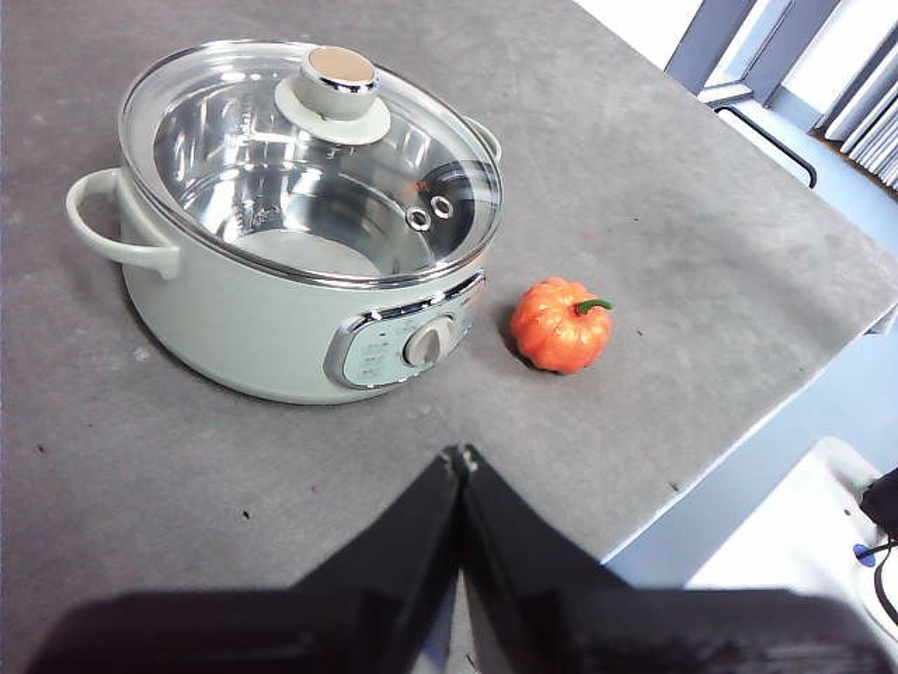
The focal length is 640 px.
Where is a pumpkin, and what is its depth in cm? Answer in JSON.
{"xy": [559, 322], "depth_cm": 50.7}
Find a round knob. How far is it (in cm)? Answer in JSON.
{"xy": [428, 344], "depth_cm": 39.7}
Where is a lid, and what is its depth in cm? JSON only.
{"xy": [375, 195], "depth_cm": 50.9}
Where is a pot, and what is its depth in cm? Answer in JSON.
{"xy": [310, 204], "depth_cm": 52.0}
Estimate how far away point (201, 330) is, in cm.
38.4
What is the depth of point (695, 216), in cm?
77.6
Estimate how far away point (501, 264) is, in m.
0.612
